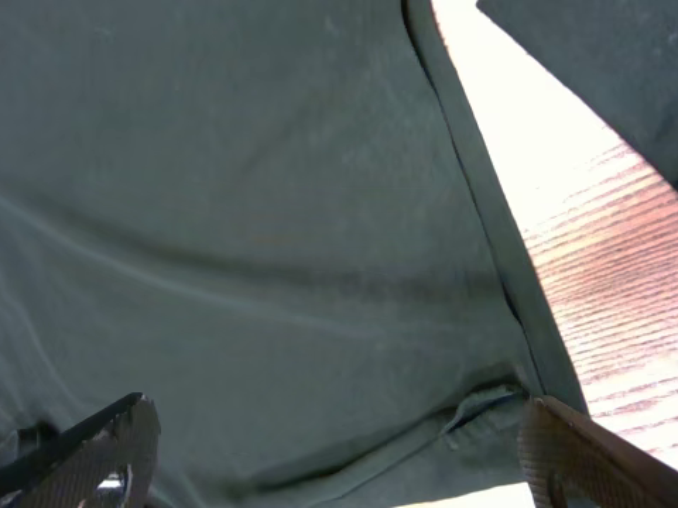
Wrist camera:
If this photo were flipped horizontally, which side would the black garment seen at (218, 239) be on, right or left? Right.
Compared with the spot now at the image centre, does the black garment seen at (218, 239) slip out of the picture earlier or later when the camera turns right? Earlier.
